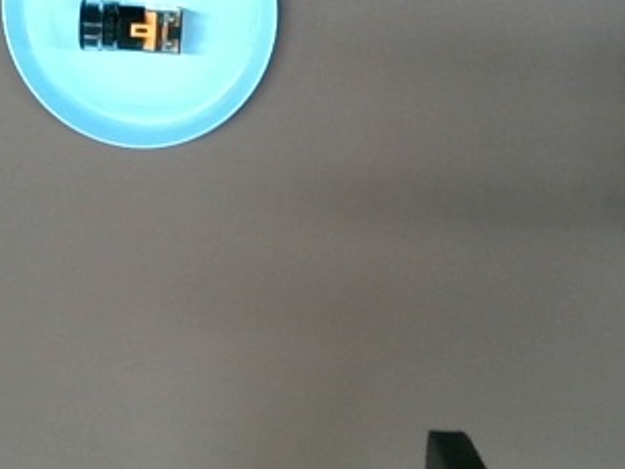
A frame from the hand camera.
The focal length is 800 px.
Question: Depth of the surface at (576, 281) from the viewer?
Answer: 615 millimeters

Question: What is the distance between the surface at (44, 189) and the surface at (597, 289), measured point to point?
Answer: 419 millimeters

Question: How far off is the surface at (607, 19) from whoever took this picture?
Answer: 548 millimeters

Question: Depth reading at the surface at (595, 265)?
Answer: 611 millimeters

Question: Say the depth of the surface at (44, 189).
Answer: 571 millimeters

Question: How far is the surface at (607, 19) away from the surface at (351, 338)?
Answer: 294 millimeters

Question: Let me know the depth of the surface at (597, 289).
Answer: 618 millimeters

